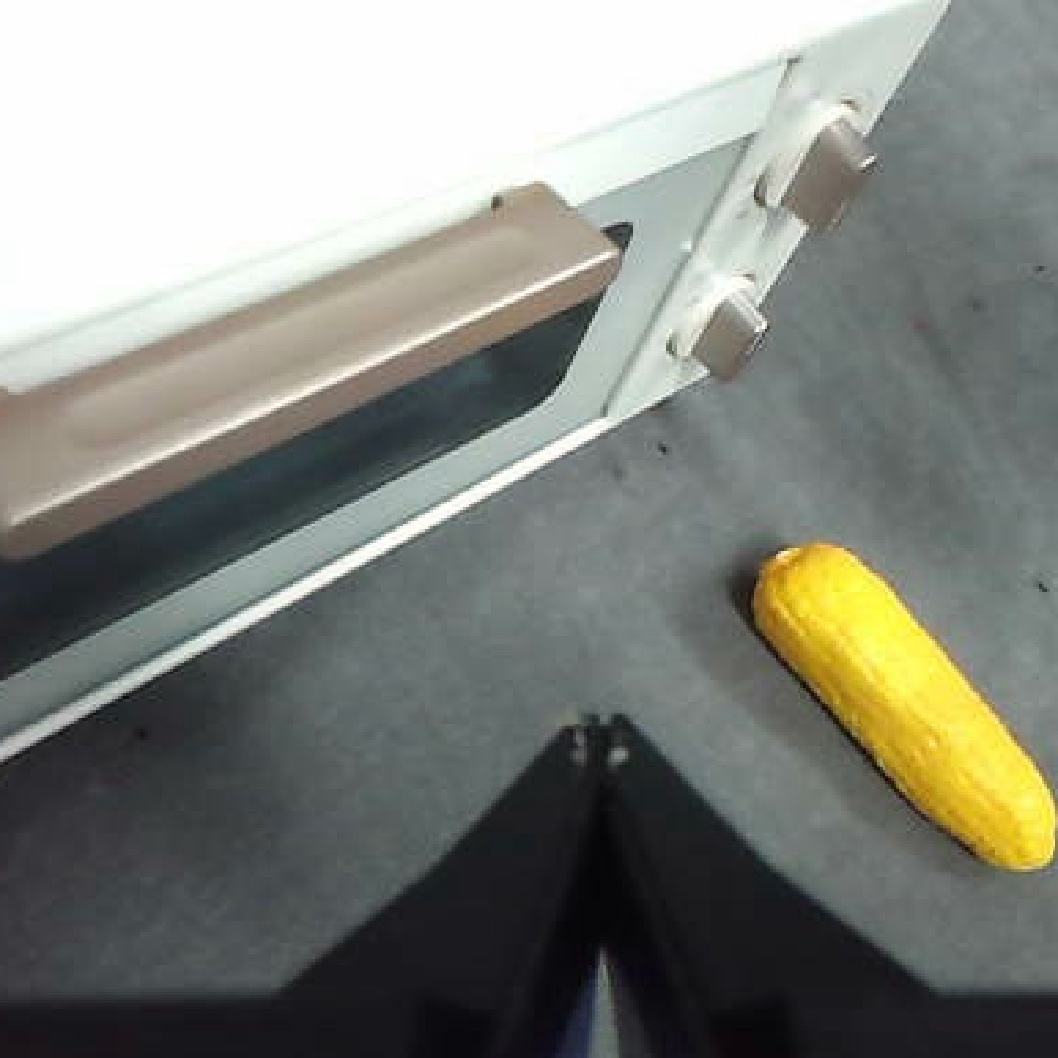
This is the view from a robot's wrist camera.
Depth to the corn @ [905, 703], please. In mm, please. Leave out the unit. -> 429
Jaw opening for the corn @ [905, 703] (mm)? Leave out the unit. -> 45
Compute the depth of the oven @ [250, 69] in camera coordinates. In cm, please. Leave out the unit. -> 24.8
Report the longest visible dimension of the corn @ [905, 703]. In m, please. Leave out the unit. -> 0.141
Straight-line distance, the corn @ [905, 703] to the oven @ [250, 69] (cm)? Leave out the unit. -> 29.6
